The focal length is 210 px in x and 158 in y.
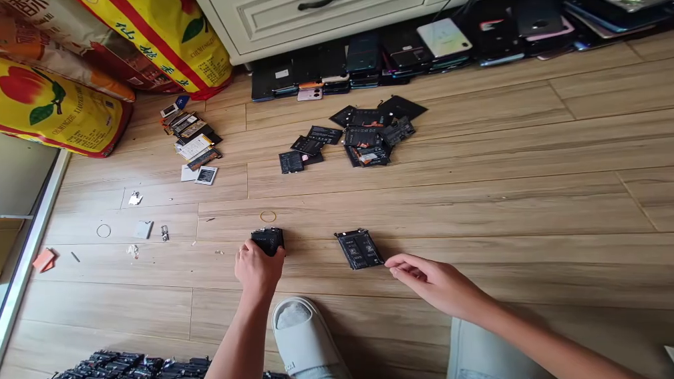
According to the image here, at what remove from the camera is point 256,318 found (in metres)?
0.319

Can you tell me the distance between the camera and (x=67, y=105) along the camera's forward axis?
392mm

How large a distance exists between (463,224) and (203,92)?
906 millimetres

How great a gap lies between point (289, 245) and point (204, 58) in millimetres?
751

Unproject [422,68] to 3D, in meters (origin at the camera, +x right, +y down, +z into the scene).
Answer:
(0.204, -0.407, 0.607)

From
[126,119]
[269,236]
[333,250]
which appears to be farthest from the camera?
[126,119]

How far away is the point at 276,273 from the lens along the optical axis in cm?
40.1

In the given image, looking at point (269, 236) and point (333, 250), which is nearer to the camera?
point (269, 236)

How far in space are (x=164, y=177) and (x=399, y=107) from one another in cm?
76.0

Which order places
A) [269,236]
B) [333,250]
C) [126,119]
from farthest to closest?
[126,119] → [333,250] → [269,236]

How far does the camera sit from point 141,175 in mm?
559

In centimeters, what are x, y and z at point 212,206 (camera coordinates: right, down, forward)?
(-35.8, 6.9, 53.9)

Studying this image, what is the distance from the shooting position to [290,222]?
1.743 feet

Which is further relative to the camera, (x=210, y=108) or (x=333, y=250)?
(x=210, y=108)

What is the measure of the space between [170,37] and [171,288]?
0.881 metres

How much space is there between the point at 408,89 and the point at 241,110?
49.2 cm

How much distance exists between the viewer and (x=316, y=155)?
57.2 centimetres

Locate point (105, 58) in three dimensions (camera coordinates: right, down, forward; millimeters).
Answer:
(-707, -555, 441)

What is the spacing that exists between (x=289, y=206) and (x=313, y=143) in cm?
23.7

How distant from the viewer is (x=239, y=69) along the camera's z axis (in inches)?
26.21

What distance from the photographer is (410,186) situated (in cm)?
57.4

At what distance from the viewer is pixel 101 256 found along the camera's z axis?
0.492m

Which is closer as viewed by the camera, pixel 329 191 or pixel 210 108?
pixel 329 191
